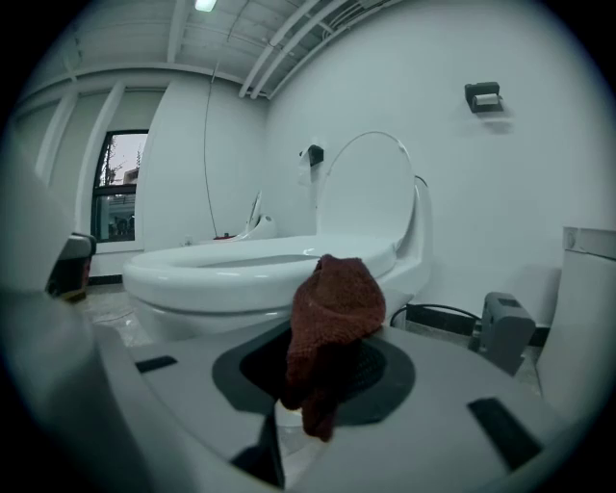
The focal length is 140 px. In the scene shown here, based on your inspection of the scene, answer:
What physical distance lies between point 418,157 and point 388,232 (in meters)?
0.534

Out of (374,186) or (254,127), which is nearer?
(374,186)

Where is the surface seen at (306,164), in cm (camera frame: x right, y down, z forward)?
(-4.5, -60.5, 98.2)

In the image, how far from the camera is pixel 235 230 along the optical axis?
167.1 cm

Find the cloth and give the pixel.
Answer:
(333,317)

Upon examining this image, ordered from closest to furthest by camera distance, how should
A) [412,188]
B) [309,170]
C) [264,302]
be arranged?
[264,302] < [412,188] < [309,170]

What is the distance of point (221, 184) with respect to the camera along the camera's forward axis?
152.1 cm

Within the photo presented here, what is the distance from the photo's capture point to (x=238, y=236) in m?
1.299

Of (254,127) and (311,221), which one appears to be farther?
(254,127)

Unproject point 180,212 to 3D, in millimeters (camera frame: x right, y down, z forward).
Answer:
(-1463, -379, 1260)

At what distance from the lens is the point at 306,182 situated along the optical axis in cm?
100.9

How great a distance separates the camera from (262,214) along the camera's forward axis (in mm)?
1145

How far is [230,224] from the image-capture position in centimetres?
163.1

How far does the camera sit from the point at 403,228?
316mm

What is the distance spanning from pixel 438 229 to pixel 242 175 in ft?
6.695

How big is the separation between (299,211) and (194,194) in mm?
1262

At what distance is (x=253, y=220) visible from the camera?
1065 mm

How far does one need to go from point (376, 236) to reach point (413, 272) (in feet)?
0.477
